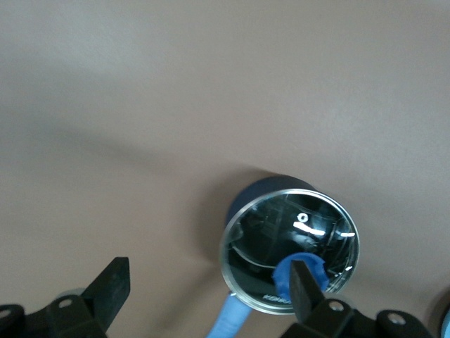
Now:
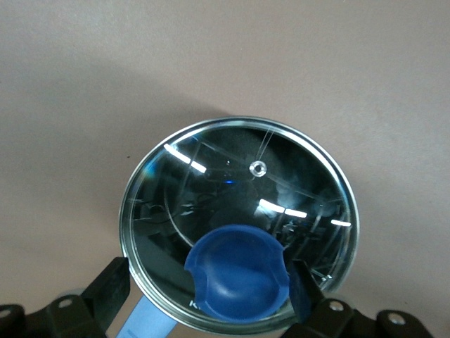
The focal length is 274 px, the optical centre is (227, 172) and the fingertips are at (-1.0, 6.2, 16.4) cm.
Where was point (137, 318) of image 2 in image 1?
[227, 310]
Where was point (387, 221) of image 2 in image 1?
[375, 231]
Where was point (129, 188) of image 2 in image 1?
[225, 241]
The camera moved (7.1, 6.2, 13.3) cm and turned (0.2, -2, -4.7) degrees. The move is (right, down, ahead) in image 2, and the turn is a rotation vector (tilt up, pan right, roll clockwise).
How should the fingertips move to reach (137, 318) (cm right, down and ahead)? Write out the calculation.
Same point in image 1: (227, 310)
Lens distortion: small
Without the rotation = (227, 310) rotated by (-0.2, 2, 4.7) degrees = (225, 311)
Shift in x = 225 - 137 = 88 px
Pixels from centre = 225 - 227 = -2 px
Depth = (focal length * move right - pixels from centre * move ahead) / shift = (274 * 7.1 - (-2) * 13.3) / 88 = (1945.4 - (-26.6)) / 88 = 1972 / 88 = 22.4 cm
Right of the camera: about -7.5 cm
Down from the camera: about 12.1 cm
From the fingertips = (right, down, depth) - fingertips = (-7.5, 12.1, 22.4) - (-1.0, 6.2, 16.4) = (-6.5, 5.9, 6.0) cm
If I closed now, would that point be between the fingertips? no
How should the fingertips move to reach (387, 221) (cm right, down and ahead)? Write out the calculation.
Same point in image 1: (375, 231)
Lens distortion: small
Without the rotation = (375, 231) rotated by (-0.2, 2, 4.7) degrees = (382, 246)
Shift in y = 246 - 221 = 25 px
Pixels from centre = 246 - 172 = 74 px
Depth = (focal length * move down - pixels from centre * move ahead) / shift = (274 * 6.2 - 74 * 13.3) / 25 = (1698.8 - 984.2) / 25 = 714.6 / 25 = 28.6 cm
Right of the camera: about 17.0 cm
Down from the camera: about 5.2 cm
From the fingertips = (right, down, depth) - fingertips = (17.0, 5.2, 28.6) - (-1.0, 6.2, 16.4) = (18.0, -1.0, 12.2) cm
If I closed now, would that point be between the fingertips? no
